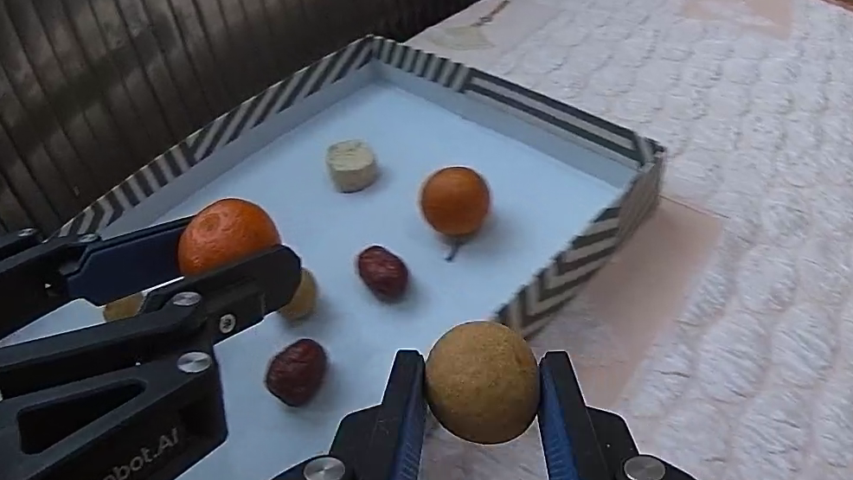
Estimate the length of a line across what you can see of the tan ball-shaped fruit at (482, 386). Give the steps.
True size ~ 2.8 cm
Edges: (479, 320), (485, 445)
Size in pixels = sqrt((485 - 479)**2 + (445 - 320)**2) = 125 px
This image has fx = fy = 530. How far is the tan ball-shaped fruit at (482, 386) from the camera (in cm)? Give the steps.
Distance from the camera = focal length * true size / size in pixels = 530 * 2.8 / 125 = 11.9 cm
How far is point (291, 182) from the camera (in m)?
0.296
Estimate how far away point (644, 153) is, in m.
0.239
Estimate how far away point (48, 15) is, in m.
0.284
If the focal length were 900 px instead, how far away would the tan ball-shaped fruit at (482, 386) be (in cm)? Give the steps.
Distance from the camera = focal length * true size / size in pixels = 900 * 2.8 / 125 = 20.2 cm
